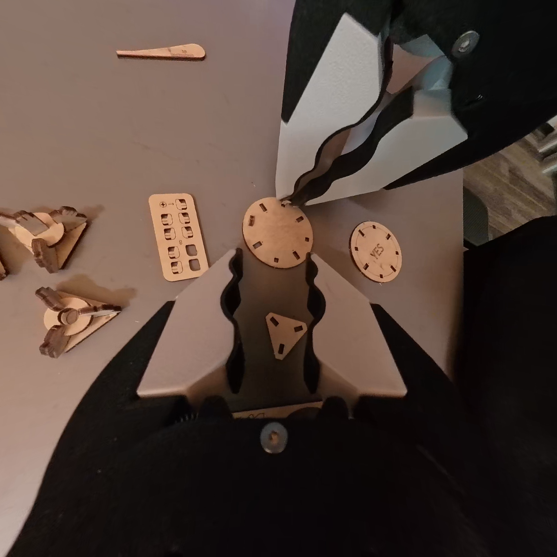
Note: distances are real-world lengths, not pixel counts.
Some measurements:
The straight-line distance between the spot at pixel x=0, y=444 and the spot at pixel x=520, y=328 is 29.9cm.
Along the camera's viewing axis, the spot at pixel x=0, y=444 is 9.7cm out.
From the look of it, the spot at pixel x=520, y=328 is 16.8cm from the camera.
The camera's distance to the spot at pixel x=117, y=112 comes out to 14.4cm.
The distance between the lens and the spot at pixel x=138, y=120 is 14.7cm.
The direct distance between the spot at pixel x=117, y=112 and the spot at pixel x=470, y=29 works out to 17.4cm.
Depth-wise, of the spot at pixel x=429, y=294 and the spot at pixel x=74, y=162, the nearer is the spot at pixel x=74, y=162.
